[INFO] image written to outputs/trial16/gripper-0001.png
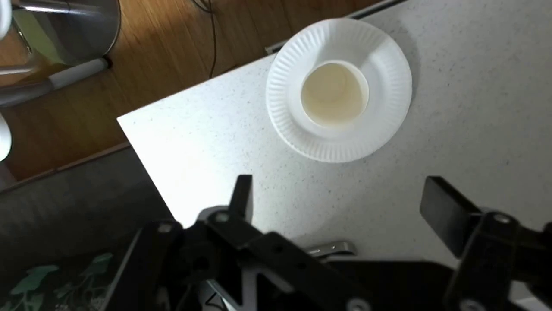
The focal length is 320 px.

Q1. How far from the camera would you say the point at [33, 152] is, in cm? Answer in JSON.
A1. {"answer_cm": 156.6}

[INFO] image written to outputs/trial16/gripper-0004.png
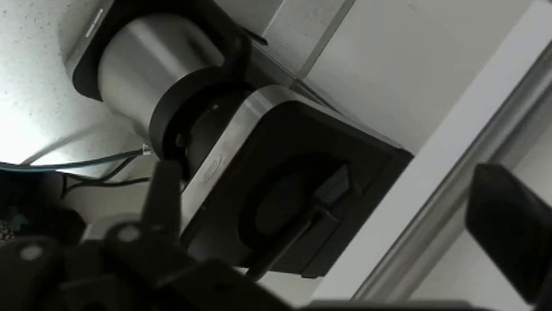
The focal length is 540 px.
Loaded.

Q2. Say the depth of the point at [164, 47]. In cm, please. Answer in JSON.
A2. {"answer_cm": 59.8}

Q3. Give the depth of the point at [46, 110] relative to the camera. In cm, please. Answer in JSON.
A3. {"answer_cm": 67.6}

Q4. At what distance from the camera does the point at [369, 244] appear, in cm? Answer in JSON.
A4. {"answer_cm": 26.6}

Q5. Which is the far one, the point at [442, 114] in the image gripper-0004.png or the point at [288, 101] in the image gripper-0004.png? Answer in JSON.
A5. {"answer": "point at [442, 114] in the image gripper-0004.png"}

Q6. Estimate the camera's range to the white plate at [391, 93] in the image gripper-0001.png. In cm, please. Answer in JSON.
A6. {"answer_cm": 49.8}

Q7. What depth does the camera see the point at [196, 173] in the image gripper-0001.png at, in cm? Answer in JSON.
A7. {"answer_cm": 57.8}

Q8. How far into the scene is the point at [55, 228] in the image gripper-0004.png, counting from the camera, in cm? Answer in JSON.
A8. {"answer_cm": 102.4}

